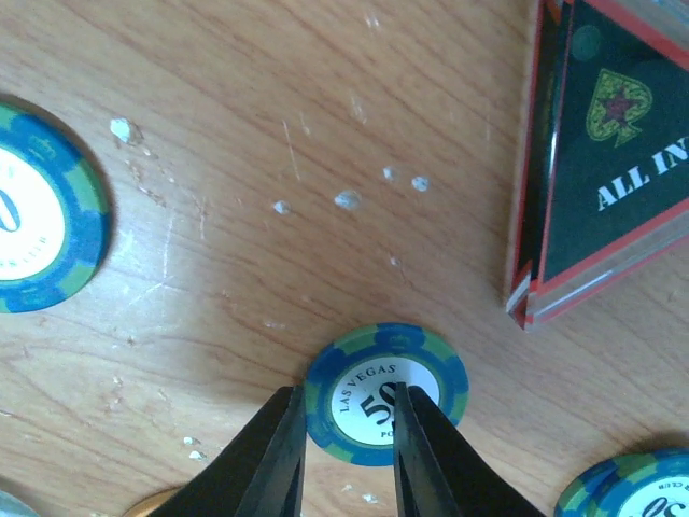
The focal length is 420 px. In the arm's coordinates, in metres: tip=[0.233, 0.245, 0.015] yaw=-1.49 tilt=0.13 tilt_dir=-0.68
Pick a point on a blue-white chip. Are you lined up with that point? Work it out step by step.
Blue-white chip: at (352, 379)
Where the gripper would land: (348, 400)
Gap right in the image ≈ 0.000 m
Gap up in the image ≈ 0.006 m
Image right, in the arm's axes = (cos(yaw), sin(yaw)) = (cos(-1.49), sin(-1.49)) = (0.081, -0.997)
Image up, in the arm's axes = (-sin(yaw), cos(yaw)) = (0.997, 0.081)
Move = gap right × image right + gap up × image up = 0.000 × (0.081, -0.997) + 0.006 × (0.997, 0.081) = (0.006, 0.000) m
Target = tip + move = (0.233, 0.245) + (0.006, 0.000) = (0.239, 0.245) m
Length of the move = √(0.006² + 0.000²) = 0.006 m
Lined up (within 0.02 m)? 0.006 < 0.02, so yes
